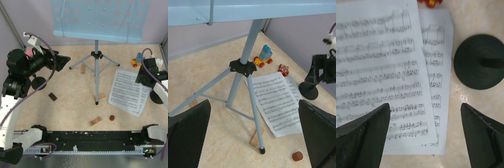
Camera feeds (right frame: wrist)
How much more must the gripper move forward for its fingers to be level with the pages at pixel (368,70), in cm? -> 12.8
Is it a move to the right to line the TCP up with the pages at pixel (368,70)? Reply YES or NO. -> NO
